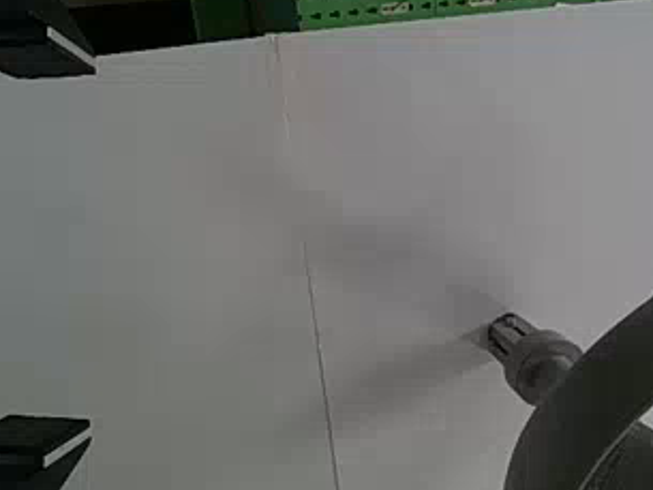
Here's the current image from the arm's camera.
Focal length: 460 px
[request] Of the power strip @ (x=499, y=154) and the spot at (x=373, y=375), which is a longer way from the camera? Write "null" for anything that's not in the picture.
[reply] null
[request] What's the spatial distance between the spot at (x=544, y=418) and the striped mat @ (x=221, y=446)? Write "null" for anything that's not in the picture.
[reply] null
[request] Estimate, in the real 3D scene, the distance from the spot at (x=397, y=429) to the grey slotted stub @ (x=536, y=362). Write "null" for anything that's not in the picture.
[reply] 16.6 cm
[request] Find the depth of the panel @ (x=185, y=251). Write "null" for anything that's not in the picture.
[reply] 40.2 cm
